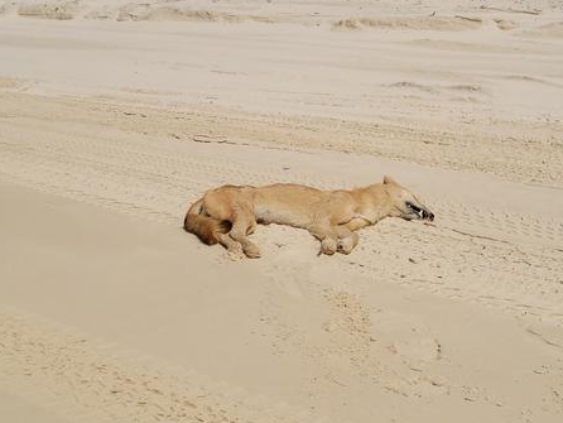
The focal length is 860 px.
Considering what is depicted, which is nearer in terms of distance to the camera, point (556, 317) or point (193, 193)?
point (556, 317)

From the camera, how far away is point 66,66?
11462 millimetres

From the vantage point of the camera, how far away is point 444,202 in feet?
19.3

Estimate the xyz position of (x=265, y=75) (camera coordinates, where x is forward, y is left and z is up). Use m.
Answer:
(10.26, 0.19, 1.65)

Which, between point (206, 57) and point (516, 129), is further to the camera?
point (206, 57)

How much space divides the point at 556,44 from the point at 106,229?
711 cm

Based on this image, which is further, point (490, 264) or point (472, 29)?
point (472, 29)

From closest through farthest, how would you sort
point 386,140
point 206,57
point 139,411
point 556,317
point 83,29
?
point 139,411 < point 556,317 < point 386,140 < point 206,57 < point 83,29

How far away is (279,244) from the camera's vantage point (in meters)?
5.24

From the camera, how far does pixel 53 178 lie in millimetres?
6680

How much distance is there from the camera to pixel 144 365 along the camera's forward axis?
383 cm

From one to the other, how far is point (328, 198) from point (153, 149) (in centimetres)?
245

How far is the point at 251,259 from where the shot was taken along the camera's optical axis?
5.06 meters

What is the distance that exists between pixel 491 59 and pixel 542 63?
0.64m

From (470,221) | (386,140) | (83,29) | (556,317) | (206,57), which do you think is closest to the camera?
(556,317)

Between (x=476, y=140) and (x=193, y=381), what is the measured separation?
14.2 feet

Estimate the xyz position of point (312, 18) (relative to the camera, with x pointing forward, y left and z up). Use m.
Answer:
(12.98, -0.48, 2.97)

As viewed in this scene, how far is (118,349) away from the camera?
13.1ft

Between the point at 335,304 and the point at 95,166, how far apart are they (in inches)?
126

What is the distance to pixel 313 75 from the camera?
33.1ft

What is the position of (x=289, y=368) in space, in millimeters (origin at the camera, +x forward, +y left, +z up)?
(3796, -39, -678)

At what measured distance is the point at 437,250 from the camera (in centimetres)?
510

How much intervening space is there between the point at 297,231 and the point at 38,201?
1.93 metres
